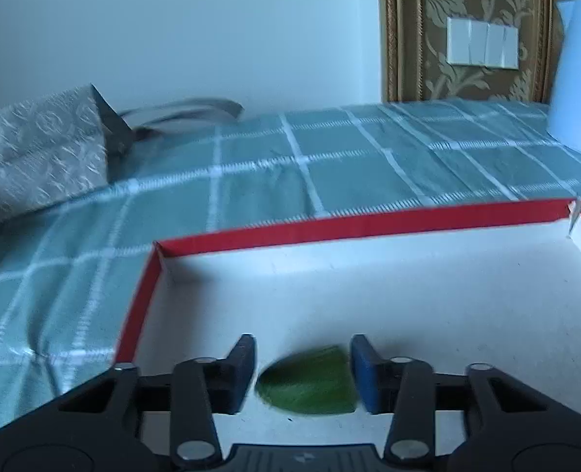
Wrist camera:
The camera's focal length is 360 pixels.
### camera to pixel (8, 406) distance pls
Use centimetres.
About 15.7 cm

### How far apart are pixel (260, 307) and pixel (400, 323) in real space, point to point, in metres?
About 0.081 m

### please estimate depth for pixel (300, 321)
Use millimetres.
About 200 mm

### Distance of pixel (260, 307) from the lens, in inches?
About 8.3 in

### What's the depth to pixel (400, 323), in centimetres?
About 19.2 cm

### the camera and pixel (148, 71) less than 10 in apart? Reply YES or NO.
NO

